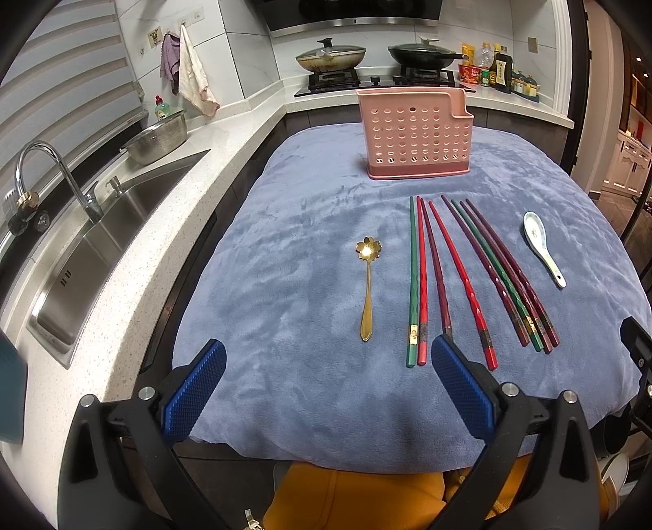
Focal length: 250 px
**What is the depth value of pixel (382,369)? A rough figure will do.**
Looking through the camera, pixel (382,369) is about 8 inches away.

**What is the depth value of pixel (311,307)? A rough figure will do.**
Looking through the camera, pixel (311,307) is about 10 inches away.

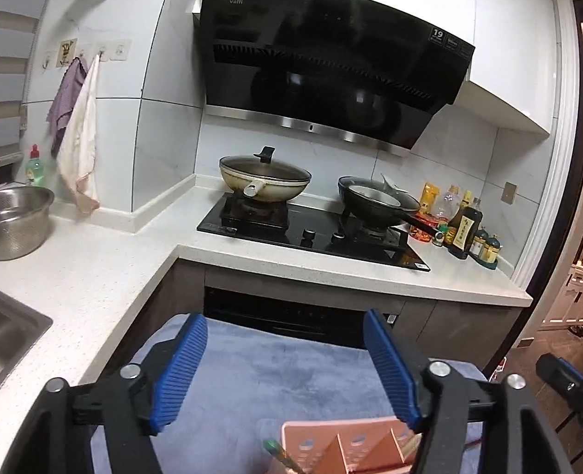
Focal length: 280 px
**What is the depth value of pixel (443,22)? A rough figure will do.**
Looking through the camera, pixel (443,22) is about 25 inches away.

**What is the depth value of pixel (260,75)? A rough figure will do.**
Looking through the camera, pixel (260,75) is about 36 inches away.

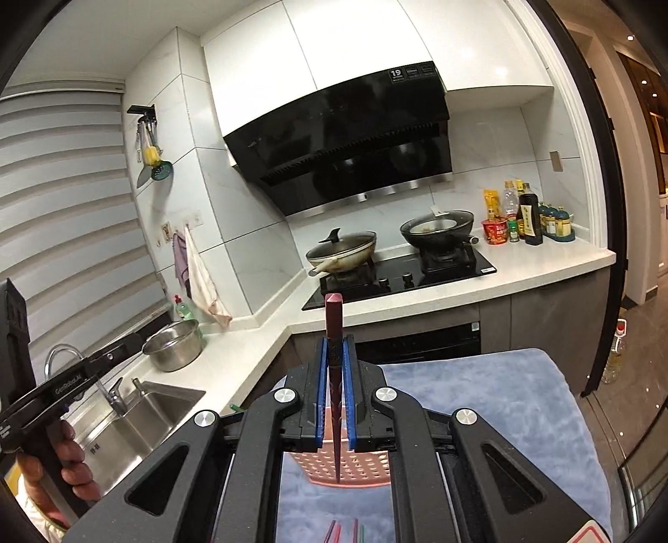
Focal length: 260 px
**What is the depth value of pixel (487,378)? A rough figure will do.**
Looking through the camera, pixel (487,378) is about 18 inches away.

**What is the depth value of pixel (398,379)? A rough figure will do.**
Looking through the camera, pixel (398,379) is about 22 inches away.

